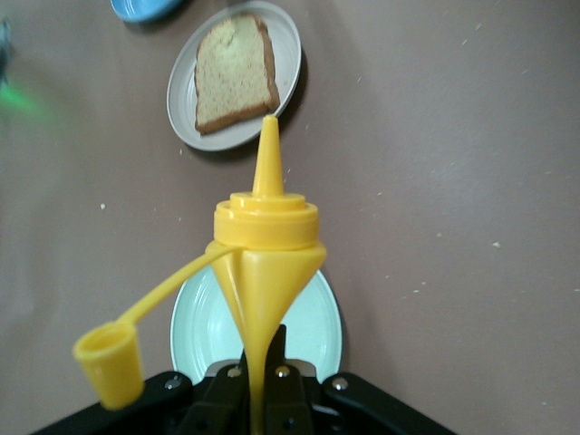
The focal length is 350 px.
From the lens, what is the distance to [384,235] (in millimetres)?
340

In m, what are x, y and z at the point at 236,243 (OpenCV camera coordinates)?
(-0.019, 0.008, 0.118)

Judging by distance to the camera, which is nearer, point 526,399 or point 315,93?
point 526,399

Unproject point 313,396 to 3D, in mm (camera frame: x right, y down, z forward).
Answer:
(7, 57, 111)

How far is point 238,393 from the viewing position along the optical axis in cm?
10.6

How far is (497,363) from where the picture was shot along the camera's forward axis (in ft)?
0.918

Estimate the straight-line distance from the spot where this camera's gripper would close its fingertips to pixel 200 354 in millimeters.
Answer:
259

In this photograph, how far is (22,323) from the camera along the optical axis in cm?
54.8

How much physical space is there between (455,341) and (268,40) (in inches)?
15.48

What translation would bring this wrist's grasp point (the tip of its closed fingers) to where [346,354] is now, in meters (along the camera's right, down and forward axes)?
(0.062, 0.069, 0.167)

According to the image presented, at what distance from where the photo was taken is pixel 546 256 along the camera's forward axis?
0.281m

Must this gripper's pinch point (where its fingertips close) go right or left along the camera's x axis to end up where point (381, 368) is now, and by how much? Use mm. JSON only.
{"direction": "right", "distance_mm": 92}

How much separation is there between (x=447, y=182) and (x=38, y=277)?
609 millimetres

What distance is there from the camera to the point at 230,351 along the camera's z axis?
37.6 centimetres

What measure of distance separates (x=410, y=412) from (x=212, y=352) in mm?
327

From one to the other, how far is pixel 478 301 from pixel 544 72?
212 millimetres

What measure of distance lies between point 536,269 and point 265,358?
0.262 m

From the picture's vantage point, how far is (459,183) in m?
0.321

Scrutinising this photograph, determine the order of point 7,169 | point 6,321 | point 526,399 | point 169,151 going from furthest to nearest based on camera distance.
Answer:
point 7,169 > point 6,321 > point 169,151 > point 526,399

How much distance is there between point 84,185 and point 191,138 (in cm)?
22.8

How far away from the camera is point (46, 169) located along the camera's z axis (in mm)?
611

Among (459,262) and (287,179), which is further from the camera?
(287,179)

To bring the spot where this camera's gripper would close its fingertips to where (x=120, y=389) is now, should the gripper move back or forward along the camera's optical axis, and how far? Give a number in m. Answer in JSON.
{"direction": "back", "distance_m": 0.073}

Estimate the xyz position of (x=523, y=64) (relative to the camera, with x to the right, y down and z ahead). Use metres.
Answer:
(0.213, -0.142, 0.320)

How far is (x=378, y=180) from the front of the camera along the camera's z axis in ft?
1.163

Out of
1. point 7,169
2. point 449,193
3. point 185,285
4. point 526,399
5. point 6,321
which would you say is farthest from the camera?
point 7,169
